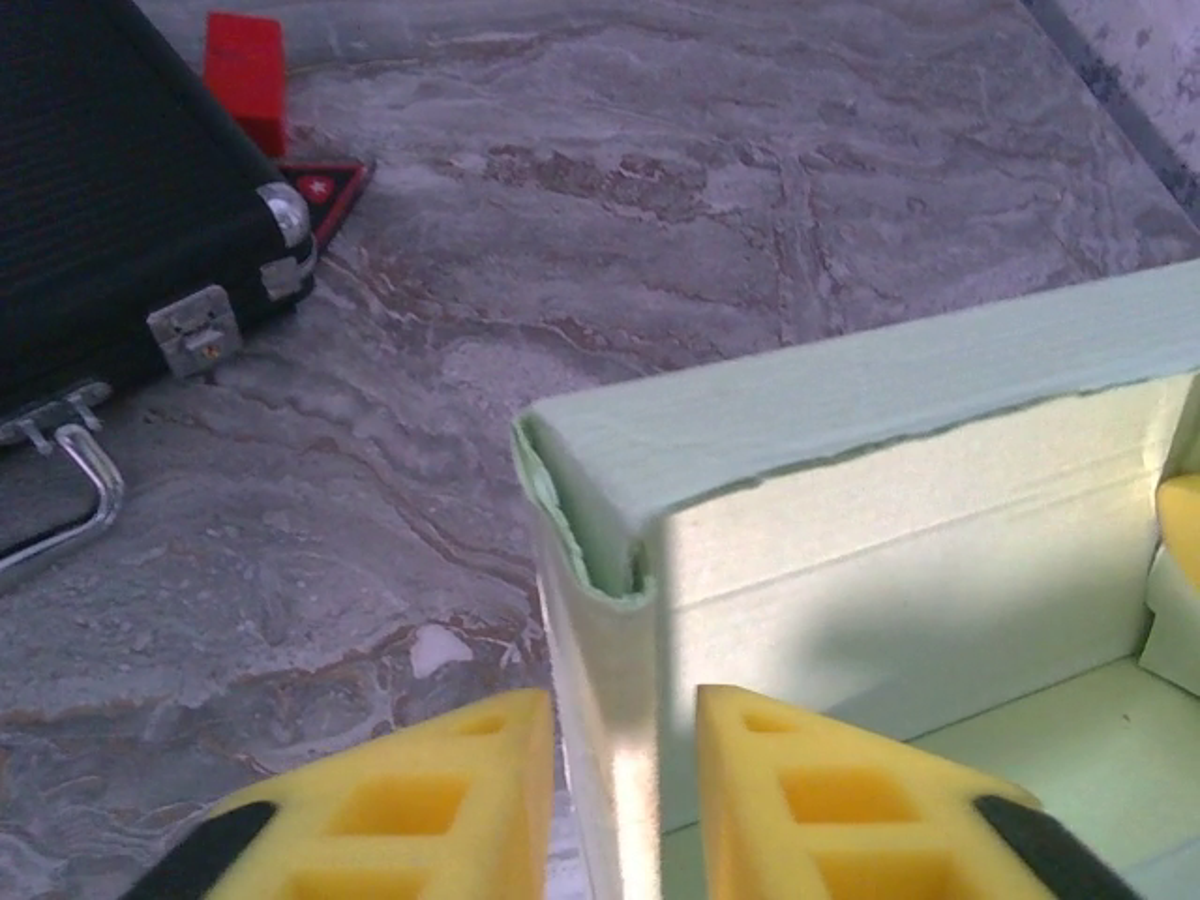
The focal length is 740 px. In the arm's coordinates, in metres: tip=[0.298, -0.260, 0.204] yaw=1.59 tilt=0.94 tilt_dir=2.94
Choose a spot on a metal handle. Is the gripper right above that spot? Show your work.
Metal handle: pixel (107, 492)
Where the gripper would land: (465, 785)
Offset right in the image: about -0.128 m
Offset up in the image: about 0.087 m
Image right, in the arm's axes = (cos(yaw), sin(yaw)) = (cos(1.59), sin(1.59)) = (-0.019, 1.000)
Image up, in the arm's axes = (-sin(yaw), cos(yaw)) = (-1.000, -0.019)
Move = offset right * image right + offset up * image up = -0.128 * (-0.019, 1.000) + 0.087 * (-1.000, -0.019) = (-0.085, -0.130) m
Target = tip + move = (0.298, -0.260) + (-0.085, -0.130) = (0.213, -0.390) m
Length of the move = sqrt((-0.085)^2 + (-0.130)^2) = 0.155 m
Lined up (within 0.02 m)? 0.155 >= 0.02, so no
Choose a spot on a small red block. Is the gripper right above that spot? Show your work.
Small red block: pixel (244, 75)
Where the gripper would land: (465, 785)
Offset right in the image: about -0.122 m
Offset up in the image: about 0.271 m
Image right, in the arm's axes = (cos(yaw), sin(yaw)) = (cos(1.59), sin(1.59)) = (-0.019, 1.000)
Image up, in the arm's axes = (-sin(yaw), cos(yaw)) = (-1.000, -0.019)
Move = offset right * image right + offset up * image up = -0.122 * (-0.019, 1.000) + 0.271 * (-1.000, -0.019) = (-0.269, -0.127) m
Target = tip + move = (0.298, -0.260) + (-0.269, -0.127) = (0.029, -0.387) m
Length of the move = sqrt((-0.269)^2 + (-0.127)^2) = 0.297 m
Lined up (within 0.02 m)? 0.297 >= 0.02, so no
